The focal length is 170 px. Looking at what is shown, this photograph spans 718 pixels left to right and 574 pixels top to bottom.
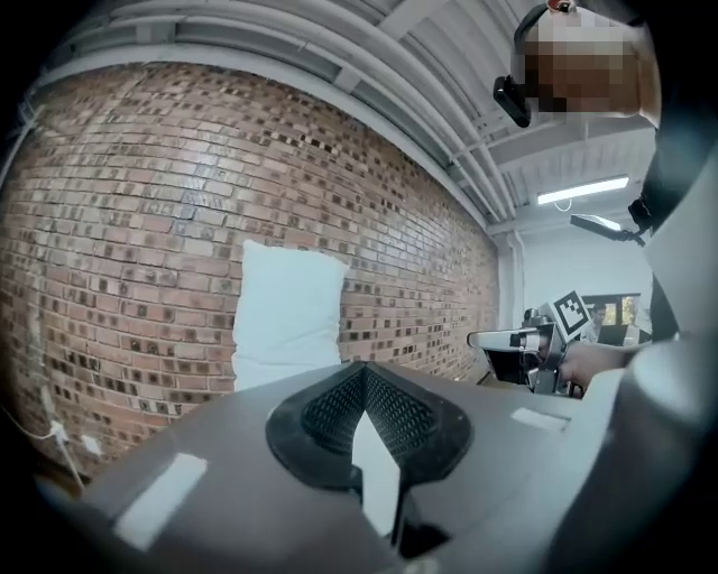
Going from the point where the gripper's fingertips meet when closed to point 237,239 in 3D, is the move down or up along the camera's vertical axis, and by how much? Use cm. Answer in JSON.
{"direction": "up", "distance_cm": 21.8}

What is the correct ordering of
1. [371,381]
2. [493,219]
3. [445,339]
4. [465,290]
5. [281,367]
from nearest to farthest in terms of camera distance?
1. [371,381]
2. [281,367]
3. [445,339]
4. [465,290]
5. [493,219]

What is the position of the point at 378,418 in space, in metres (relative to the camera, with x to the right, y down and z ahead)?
(0.011, 0.084, 0.089)

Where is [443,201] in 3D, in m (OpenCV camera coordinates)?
(0.806, -0.809, 1.459)

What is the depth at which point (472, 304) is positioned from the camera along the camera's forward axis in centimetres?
176.1

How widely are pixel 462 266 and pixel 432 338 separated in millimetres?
890

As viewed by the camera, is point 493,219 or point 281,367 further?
point 493,219

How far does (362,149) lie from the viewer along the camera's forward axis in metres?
0.897

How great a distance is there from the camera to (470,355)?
5.652ft

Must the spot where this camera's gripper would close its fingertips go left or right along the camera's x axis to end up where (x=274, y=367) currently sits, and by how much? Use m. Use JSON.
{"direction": "left", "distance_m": 0.225}

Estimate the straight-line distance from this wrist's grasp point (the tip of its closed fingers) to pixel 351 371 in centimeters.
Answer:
1.9

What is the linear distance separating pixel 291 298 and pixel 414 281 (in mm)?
850

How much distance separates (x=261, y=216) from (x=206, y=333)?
47.6 cm

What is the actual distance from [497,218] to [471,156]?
144.4 centimetres

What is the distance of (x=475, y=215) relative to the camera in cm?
202.2

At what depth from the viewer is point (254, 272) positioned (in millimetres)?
458

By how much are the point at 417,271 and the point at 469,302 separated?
103.1 cm

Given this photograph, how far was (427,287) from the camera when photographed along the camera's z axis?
118.8 centimetres

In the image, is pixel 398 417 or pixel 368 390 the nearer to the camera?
pixel 398 417

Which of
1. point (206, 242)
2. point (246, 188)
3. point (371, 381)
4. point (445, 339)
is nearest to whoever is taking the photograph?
point (371, 381)

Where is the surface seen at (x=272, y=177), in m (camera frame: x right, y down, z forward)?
(-0.375, -0.451, 0.600)

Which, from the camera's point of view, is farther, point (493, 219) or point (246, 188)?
point (493, 219)

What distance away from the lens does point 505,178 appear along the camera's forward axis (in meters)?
1.728

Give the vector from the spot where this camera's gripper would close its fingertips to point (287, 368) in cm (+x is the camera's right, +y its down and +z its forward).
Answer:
(-19.4, 16.1, 27.6)

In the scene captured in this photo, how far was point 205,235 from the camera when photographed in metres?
0.462

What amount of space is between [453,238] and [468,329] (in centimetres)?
100.3

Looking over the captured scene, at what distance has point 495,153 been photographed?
1336mm
